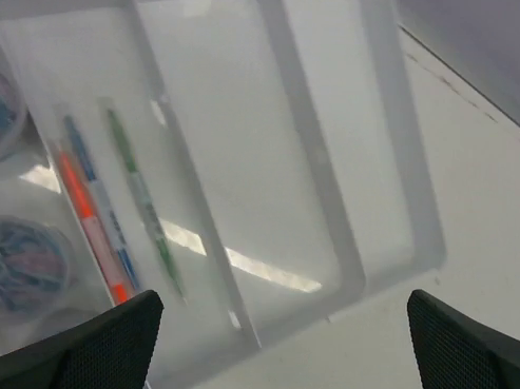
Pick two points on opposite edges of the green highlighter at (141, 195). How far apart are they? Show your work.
Actual size ~ 13.9 cm
Edge pixels: (108, 106), (178, 293)
Size in the image = sqrt((178 - 108)**2 + (293 - 106)**2) = 200 px
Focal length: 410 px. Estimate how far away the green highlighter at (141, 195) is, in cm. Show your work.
Depth = focal length * actual size / size in the image = 410 * 13.9 / 200 = 28.5 cm
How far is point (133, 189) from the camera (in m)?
0.289
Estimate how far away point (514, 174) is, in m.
0.472
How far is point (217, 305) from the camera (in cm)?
31.9
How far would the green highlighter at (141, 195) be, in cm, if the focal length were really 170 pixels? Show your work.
Depth = focal length * actual size / size in the image = 170 * 13.9 / 200 = 11.8 cm
